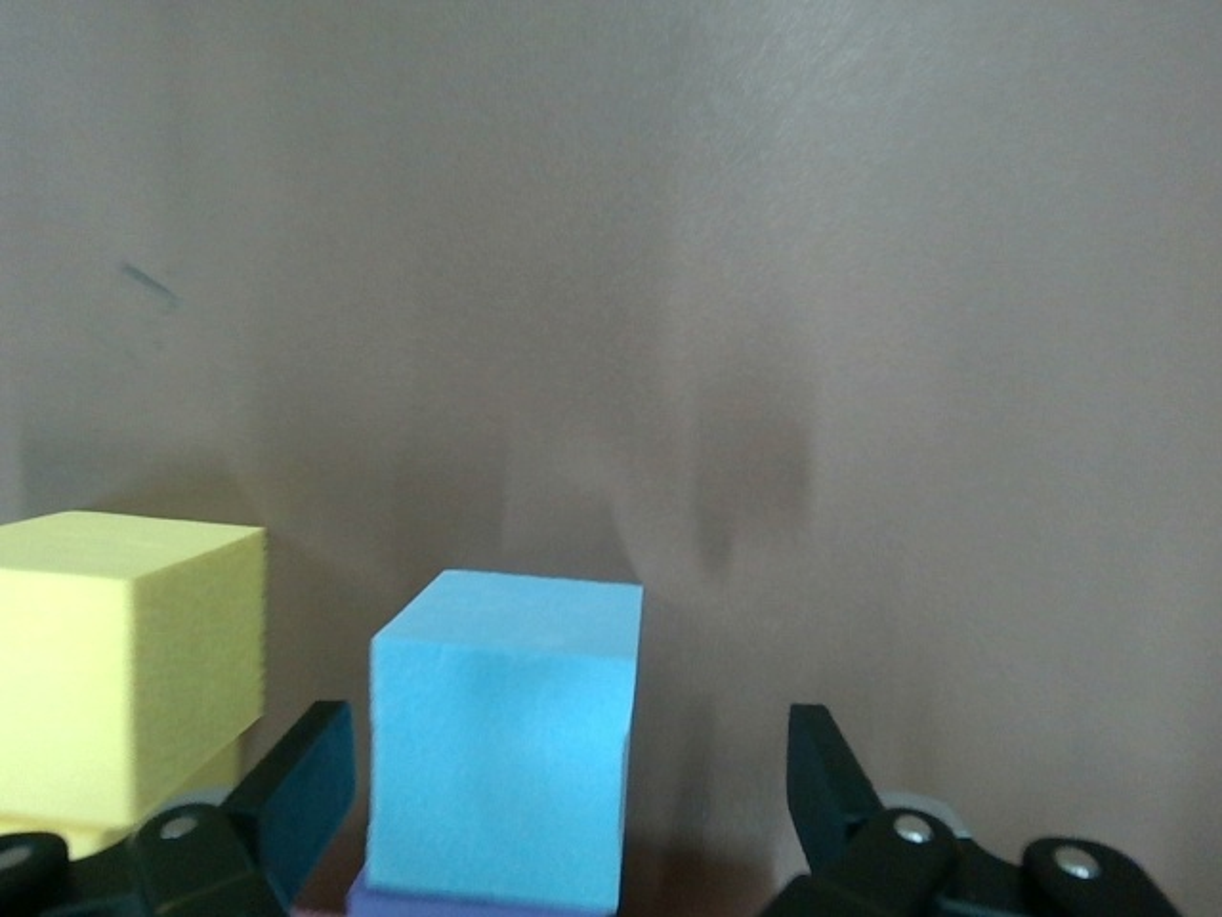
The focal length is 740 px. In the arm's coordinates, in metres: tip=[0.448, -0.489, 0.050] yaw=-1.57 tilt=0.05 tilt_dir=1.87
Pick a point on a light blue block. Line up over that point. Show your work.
Light blue block: pixel (501, 734)
Where the gripper would land: (570, 746)
Gap right in the picture ~ -0.014 m
Gap up in the picture ~ 0.006 m
Picture right, in the arm's axes = (cos(yaw), sin(yaw)) = (cos(-1.57), sin(-1.57)) = (0.001, -1.000)
Picture up, in the arm's axes = (-sin(yaw), cos(yaw)) = (1.000, 0.001)
Move = gap right * picture right + gap up * picture up = -0.014 * (0.001, -1.000) + 0.006 * (1.000, 0.001) = (0.006, 0.014) m
Target = tip + move = (0.448, -0.489) + (0.006, 0.014) = (0.454, -0.475) m
Distance to move = sqrt(0.006**2 + 0.014**2) = 0.015 m
Lined up already (within 0.02 m)? 0.015 < 0.02, so yes
